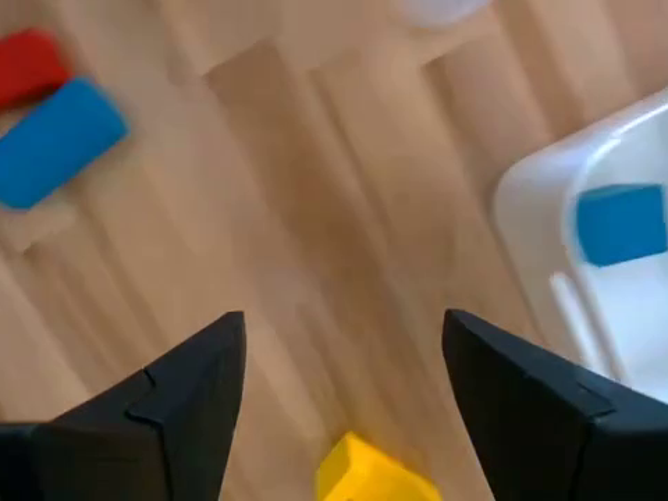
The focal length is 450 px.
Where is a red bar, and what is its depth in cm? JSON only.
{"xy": [14, 70], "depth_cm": 19.7}
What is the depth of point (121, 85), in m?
0.211
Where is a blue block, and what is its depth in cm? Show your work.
Position in the image: (73, 127)
Edge pixels: (24, 118), (71, 177)
Apparent span = √((71 - 24)² + (177 - 118)²) = 75 px
True span ≈ 3.1 cm
Distance from the camera = focal length × true span / apparent span = 450 × 3.1 / 75 = 18.6 cm
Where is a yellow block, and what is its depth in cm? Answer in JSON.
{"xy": [361, 475], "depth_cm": 21.7}
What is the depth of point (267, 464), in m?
0.243
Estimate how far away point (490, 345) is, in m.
0.084
